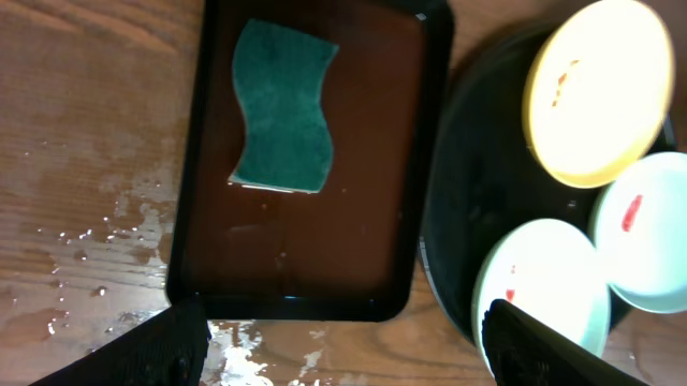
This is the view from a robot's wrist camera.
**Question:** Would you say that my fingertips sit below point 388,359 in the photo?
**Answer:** no

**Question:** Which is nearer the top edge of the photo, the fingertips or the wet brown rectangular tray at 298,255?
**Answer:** the wet brown rectangular tray at 298,255

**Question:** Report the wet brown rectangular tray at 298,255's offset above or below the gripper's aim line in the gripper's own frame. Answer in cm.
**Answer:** down: 10.2cm

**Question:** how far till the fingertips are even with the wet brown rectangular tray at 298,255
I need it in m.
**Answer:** 0.167m

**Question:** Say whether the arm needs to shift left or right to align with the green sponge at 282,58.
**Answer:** left

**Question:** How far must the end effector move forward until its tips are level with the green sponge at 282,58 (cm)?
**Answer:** 19.4cm

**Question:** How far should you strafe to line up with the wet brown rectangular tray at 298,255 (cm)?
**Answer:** left: 3.9cm

